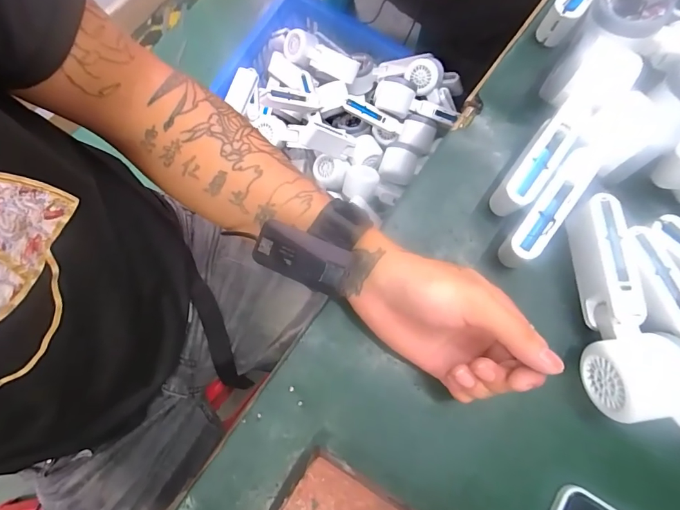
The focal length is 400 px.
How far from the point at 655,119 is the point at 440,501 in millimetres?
339

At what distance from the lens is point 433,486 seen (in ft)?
1.000

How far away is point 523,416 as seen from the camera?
325 mm

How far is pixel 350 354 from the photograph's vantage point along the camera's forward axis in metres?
0.323

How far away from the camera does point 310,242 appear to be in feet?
0.882

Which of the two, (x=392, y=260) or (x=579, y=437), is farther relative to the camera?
(x=579, y=437)

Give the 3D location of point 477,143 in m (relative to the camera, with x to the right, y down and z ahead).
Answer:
(0.124, -0.101, 0.374)

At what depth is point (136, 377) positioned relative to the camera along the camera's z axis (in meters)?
0.367

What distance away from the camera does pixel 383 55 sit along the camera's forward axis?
2.481 ft

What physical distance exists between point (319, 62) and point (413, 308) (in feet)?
2.023

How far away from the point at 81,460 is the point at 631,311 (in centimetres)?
52.6

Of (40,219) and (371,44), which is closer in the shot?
(40,219)

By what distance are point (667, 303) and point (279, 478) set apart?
1.038 ft

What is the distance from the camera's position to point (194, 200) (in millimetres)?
316

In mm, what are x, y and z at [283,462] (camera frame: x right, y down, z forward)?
(-44, 160, 302)

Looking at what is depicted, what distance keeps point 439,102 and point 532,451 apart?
547mm

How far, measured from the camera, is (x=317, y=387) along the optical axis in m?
0.318

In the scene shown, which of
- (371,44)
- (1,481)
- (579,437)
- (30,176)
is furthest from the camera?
(1,481)

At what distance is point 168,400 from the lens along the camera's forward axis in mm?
433

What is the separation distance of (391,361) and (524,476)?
13.1 cm

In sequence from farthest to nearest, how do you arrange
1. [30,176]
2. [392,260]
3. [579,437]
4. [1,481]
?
[1,481], [579,437], [392,260], [30,176]

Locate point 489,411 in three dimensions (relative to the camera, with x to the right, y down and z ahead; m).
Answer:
(0.120, 0.126, 0.327)

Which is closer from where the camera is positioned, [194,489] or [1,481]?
[194,489]
